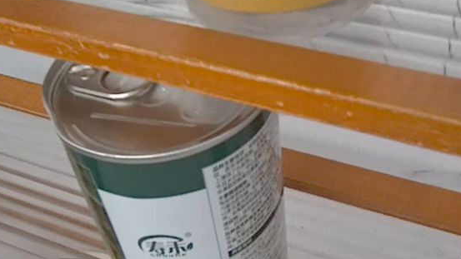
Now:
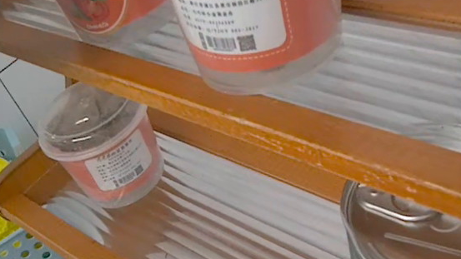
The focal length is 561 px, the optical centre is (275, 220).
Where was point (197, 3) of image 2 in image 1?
out of view
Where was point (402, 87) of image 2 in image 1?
out of view
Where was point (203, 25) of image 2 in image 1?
out of view
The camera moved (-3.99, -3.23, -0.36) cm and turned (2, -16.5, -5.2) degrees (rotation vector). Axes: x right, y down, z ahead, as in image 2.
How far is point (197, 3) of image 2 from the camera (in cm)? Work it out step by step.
Match in image 1: out of view, so can't triangulate
Estimated depth ≈ 20.4 cm
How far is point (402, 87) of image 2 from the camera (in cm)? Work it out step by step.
Match in image 1: out of view, so can't triangulate
Estimated depth ≈ 21.0 cm
